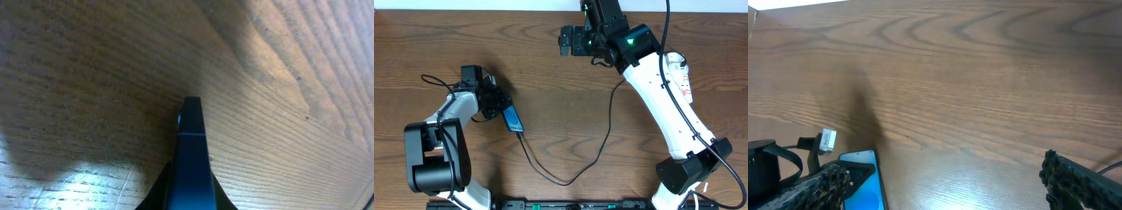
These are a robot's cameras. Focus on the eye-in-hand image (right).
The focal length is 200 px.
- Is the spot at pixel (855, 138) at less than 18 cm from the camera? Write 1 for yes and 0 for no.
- 0
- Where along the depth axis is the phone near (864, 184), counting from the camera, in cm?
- approx. 36.6 cm
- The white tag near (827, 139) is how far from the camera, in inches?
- approx. 14.0 in
